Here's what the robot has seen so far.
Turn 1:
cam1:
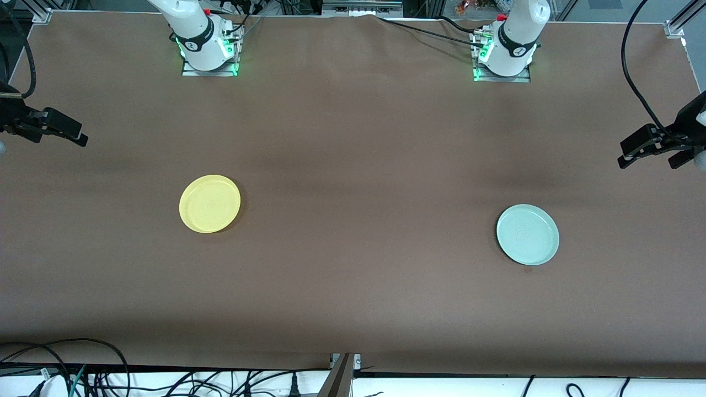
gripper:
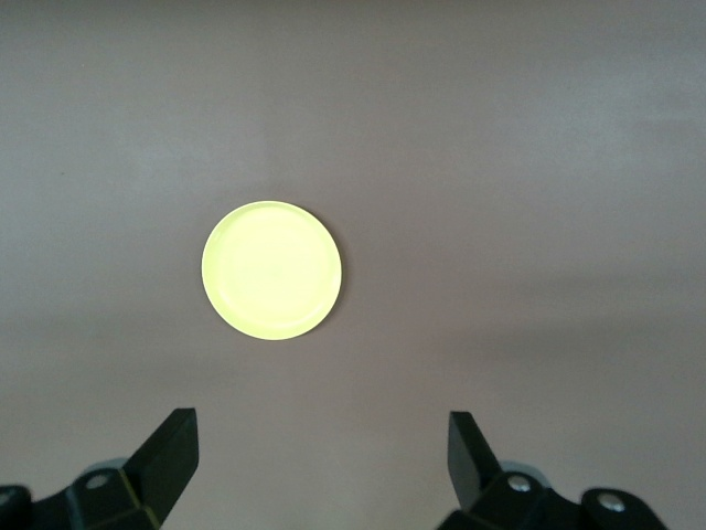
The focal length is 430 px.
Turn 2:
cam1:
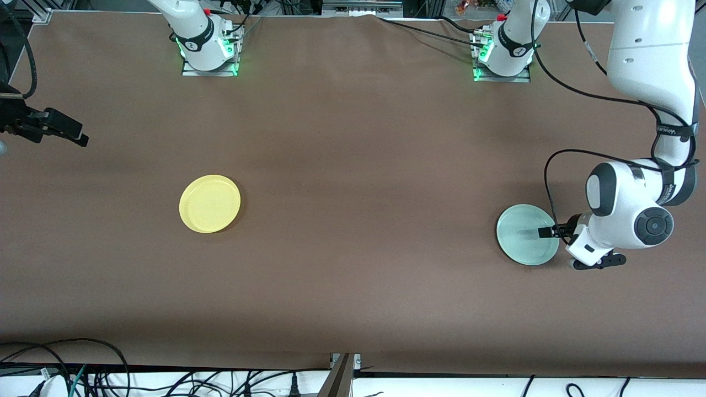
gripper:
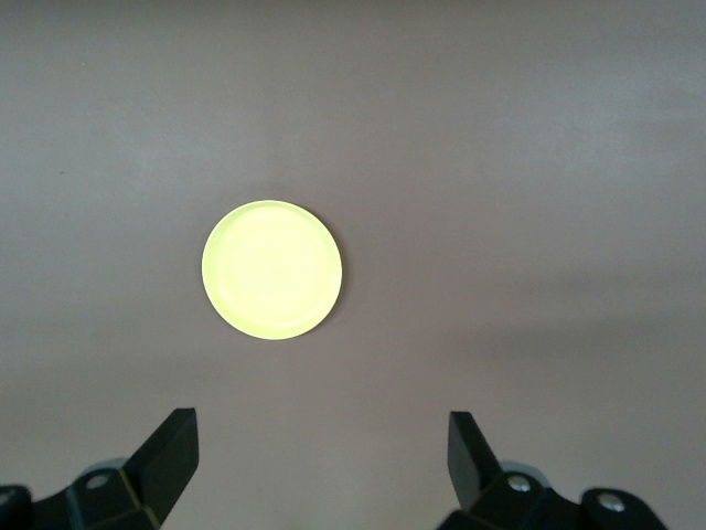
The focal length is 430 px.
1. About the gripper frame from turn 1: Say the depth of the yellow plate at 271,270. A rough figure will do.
22in
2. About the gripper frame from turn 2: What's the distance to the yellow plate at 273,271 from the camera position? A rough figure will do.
22in
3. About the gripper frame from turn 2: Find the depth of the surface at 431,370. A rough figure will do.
23in
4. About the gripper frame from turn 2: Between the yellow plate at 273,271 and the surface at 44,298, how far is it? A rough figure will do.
13in
